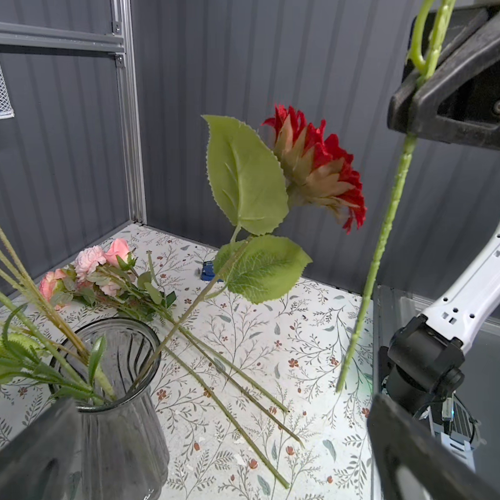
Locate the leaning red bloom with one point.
(315,170)

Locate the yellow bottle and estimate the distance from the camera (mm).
Not visible

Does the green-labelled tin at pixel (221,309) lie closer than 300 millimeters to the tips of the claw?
No green-labelled tin in this image

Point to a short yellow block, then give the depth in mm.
No short yellow block in view

